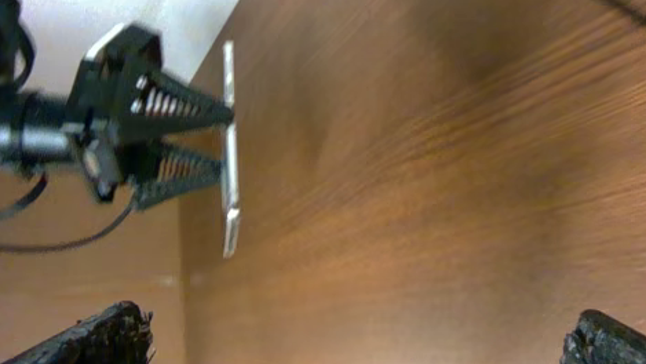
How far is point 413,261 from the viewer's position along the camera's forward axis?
0.386m

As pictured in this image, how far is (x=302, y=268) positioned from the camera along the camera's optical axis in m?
0.555

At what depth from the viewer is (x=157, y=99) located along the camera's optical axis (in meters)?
0.321

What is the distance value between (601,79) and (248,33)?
590 mm

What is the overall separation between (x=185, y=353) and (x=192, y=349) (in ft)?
0.193

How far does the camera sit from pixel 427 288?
37.2cm

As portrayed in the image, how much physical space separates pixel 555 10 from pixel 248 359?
618 millimetres

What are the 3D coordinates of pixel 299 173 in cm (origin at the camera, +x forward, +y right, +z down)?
(56.9, -2.8, -1.2)

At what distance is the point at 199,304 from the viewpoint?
2.970 feet

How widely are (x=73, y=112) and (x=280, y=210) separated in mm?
345

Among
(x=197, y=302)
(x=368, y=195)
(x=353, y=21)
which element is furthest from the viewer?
(x=197, y=302)

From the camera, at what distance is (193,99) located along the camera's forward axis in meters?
0.322

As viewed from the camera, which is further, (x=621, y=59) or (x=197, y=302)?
(x=197, y=302)

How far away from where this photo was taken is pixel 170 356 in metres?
0.969

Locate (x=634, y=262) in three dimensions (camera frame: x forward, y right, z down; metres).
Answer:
(0.233, 0.172, 0.045)

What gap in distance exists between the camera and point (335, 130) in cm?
49.8

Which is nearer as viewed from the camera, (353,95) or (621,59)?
(621,59)

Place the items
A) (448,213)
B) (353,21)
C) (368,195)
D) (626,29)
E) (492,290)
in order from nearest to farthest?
(626,29), (492,290), (448,213), (368,195), (353,21)

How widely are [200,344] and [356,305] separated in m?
0.538

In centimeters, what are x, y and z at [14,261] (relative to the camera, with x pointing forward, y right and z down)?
(89.0, -57.4, 14.7)

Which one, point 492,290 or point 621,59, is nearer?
point 621,59

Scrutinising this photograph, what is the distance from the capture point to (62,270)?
0.923 meters

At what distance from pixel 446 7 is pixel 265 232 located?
0.407m
